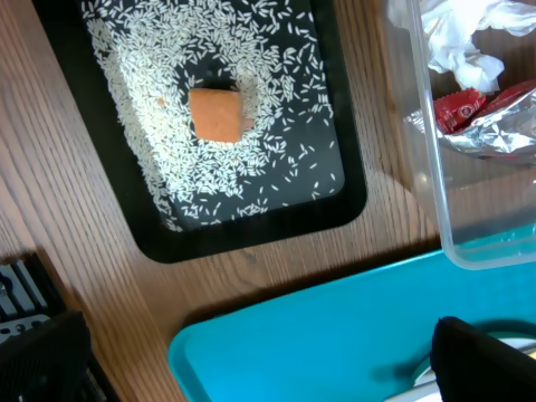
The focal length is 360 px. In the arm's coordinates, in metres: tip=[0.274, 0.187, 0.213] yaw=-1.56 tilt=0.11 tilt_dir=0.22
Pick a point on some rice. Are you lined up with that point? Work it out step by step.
Rice: pixel (237, 168)
Spot straight below the gripper: (266, 152)
Gap right in the image: about -0.024 m
Gap up in the image: about -0.014 m
Image right, in the arm's axes = (cos(yaw), sin(yaw)) = (cos(-1.56), sin(-1.56)) = (0.011, -1.000)
Image up, in the arm's axes = (-sin(yaw), cos(yaw)) = (1.000, 0.011)
Move = gap right * image right + gap up * image up = -0.024 * (0.011, -1.000) + (-0.014) * (1.000, 0.011) = (-0.014, 0.024) m
Target = tip + move = (0.274, 0.187) + (-0.014, 0.024) = (0.260, 0.211) m
Length of the move = sqrt((-0.014)^2 + 0.024^2) = 0.028 m
Lined up (within 0.02 m)? 0.028 >= 0.02, so no
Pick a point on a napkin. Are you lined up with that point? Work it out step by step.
Napkin: pixel (451, 40)
Spot straight below the gripper: (266, 152)
Gap right in the image: about 0.115 m
Gap up in the image: about 0.083 m
Image right, in the arm's axes = (cos(yaw), sin(yaw)) = (cos(-1.56), sin(-1.56)) = (0.011, -1.000)
Image up, in the arm's axes = (-sin(yaw), cos(yaw)) = (1.000, 0.011)
Move = gap right * image right + gap up * image up = 0.115 * (0.011, -1.000) + 0.083 * (1.000, 0.011) = (0.084, -0.114) m
Target = tip + move = (0.274, 0.187) + (0.084, -0.114) = (0.358, 0.073) m
Length of the move = sqrt(0.084^2 + (-0.114)^2) = 0.142 m
Lined up (within 0.02 m)? 0.142 >= 0.02, so no
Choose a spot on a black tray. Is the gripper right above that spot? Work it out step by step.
Black tray: pixel (337, 212)
Spot straight below the gripper: (266, 152)
Gap right in the image: about 0.059 m
Gap up in the image: about -0.045 m
Image right, in the arm's axes = (cos(yaw), sin(yaw)) = (cos(-1.56), sin(-1.56)) = (0.011, -1.000)
Image up, in the arm's axes = (-sin(yaw), cos(yaw)) = (1.000, 0.011)
Move = gap right * image right + gap up * image up = 0.059 * (0.011, -1.000) + (-0.045) * (1.000, 0.011) = (-0.044, -0.059) m
Target = tip + move = (0.274, 0.187) + (-0.044, -0.059) = (0.230, 0.128) m
Length of the move = sqrt((-0.044)^2 + (-0.059)^2) = 0.074 m
Lined up (within 0.02 m)? 0.074 >= 0.02, so no
